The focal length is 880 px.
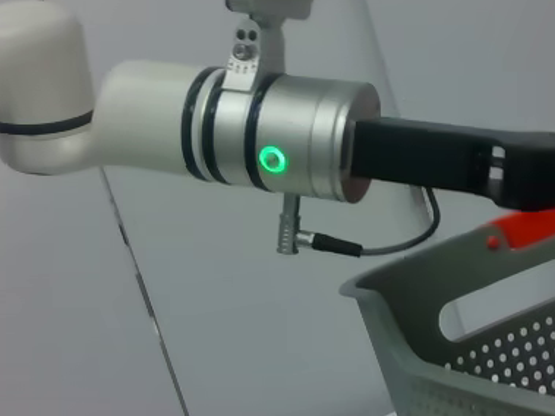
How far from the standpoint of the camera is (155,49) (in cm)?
88.3

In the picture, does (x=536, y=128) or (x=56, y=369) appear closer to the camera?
(x=536, y=128)

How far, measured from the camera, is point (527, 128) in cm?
73.7

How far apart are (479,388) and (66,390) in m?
0.57

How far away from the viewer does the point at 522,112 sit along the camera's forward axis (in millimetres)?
738

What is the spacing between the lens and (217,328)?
89.2cm

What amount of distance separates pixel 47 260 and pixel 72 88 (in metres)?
0.37

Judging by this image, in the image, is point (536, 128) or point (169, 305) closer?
point (536, 128)

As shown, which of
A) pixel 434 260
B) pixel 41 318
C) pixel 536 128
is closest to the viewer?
pixel 434 260

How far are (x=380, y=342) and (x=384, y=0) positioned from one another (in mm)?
479

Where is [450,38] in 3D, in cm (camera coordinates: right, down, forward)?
(15.4, -15.1, 79.6)

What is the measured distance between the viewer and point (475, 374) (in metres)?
0.56

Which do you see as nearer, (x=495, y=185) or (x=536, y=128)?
(x=495, y=185)

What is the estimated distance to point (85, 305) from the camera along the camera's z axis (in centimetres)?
86.8

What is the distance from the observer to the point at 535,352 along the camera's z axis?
0.58 meters

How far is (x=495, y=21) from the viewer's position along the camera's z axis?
0.74 meters

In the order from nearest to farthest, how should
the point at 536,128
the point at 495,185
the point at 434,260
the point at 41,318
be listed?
1. the point at 495,185
2. the point at 434,260
3. the point at 536,128
4. the point at 41,318

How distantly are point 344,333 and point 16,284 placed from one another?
1.081 feet

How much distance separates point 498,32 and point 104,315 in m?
0.45

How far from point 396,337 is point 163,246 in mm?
458

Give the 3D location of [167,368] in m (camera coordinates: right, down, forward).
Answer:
(-0.110, 0.160, 0.882)

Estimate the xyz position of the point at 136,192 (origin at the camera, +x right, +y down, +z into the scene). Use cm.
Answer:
(-13.8, -1.5, 87.8)

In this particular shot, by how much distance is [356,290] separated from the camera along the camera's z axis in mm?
495
